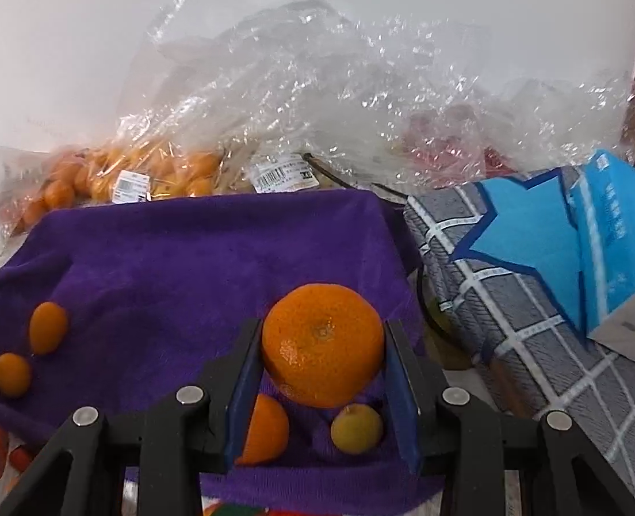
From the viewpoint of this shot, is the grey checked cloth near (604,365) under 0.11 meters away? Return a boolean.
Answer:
False
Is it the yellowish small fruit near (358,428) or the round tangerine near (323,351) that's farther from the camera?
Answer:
The yellowish small fruit.
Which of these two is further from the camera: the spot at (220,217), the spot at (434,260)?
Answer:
The spot at (220,217).
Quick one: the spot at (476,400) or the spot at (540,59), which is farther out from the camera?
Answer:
The spot at (540,59).
